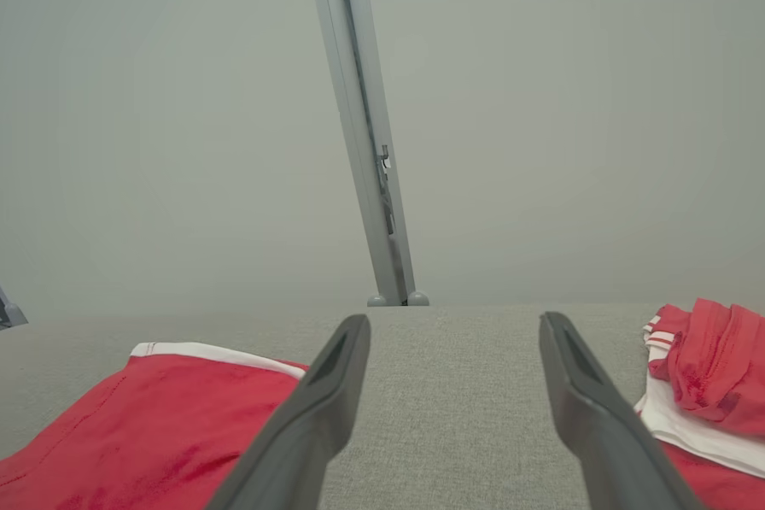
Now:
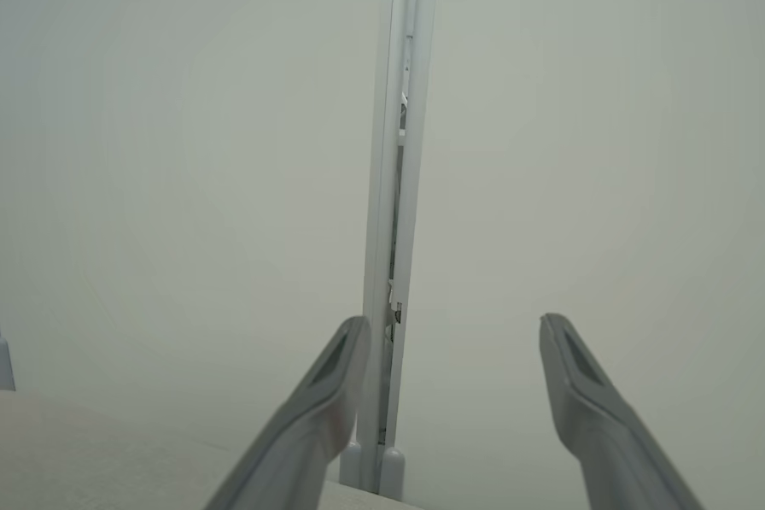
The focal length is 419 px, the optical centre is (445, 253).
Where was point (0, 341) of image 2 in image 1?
[11, 307]
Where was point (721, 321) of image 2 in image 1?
[692, 77]
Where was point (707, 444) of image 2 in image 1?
[696, 200]
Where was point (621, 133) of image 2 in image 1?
out of view
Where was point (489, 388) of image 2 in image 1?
[490, 209]
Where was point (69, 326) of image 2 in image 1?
[73, 276]
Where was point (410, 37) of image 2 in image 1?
out of view
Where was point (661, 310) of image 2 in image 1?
[634, 82]
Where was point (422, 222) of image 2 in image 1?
[385, 61]
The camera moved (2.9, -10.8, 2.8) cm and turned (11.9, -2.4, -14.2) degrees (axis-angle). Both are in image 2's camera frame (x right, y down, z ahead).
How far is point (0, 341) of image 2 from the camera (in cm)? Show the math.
Match in image 1: (11, 307)
Lens distortion: too large to triangulate
Depth ≈ 84.2 cm
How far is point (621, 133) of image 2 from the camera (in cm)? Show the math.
Match in image 1: out of view, so can't triangulate
Depth ≈ 49.8 cm
